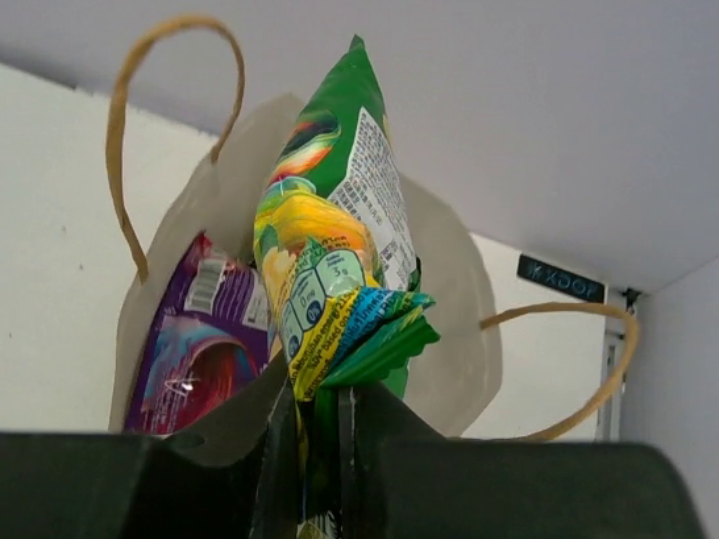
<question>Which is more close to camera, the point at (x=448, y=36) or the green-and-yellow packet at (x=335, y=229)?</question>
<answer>The green-and-yellow packet at (x=335, y=229).</answer>
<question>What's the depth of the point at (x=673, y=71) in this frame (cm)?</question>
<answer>The camera is 39.9 centimeters from the point at (x=673, y=71).</answer>
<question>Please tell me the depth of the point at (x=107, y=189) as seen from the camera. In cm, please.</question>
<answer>55.0 centimeters or so.</answer>
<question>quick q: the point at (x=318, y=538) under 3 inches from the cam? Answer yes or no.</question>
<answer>No.</answer>
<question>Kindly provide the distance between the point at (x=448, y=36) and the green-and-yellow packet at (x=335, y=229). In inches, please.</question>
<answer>Around 14.6 inches.</answer>
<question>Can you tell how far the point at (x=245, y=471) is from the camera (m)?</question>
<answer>Roughly 0.059 meters.</answer>
